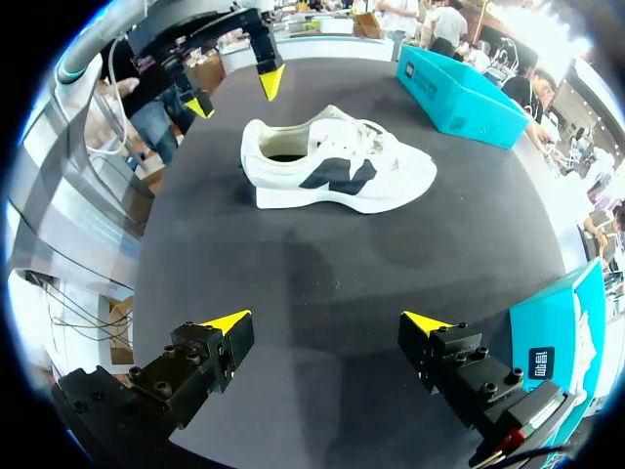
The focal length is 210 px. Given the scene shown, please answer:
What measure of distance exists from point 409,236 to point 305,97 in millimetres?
439

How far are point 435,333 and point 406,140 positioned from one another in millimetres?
410

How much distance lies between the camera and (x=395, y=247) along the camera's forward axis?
27.5 cm

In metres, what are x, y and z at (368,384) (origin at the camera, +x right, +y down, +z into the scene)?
(0.052, 0.176, 0.203)

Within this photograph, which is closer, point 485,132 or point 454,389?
point 454,389

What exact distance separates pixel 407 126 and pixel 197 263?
1.633 ft

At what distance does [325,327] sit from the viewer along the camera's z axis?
0.765 feet

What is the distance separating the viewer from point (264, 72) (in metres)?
0.146

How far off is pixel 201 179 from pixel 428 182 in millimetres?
395

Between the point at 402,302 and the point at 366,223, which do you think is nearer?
the point at 402,302

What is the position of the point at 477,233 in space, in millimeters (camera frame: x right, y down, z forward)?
(260, -13, 286)

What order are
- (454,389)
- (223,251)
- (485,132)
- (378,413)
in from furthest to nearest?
(485,132) → (223,251) → (378,413) → (454,389)

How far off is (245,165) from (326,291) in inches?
7.42

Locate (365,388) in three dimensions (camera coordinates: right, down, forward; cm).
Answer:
(4.8, 18.1, 20.1)

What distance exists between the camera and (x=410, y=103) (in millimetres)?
446

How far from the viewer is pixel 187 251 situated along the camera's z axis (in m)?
0.270

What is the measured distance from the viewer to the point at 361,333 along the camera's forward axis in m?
0.230

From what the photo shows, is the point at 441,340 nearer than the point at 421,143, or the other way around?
the point at 441,340

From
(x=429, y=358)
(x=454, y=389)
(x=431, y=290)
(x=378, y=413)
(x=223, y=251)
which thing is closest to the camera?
(x=454, y=389)

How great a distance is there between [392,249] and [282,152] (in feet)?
0.693

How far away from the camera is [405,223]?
0.290 meters

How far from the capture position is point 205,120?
0.417 metres

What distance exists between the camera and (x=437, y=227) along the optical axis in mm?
289
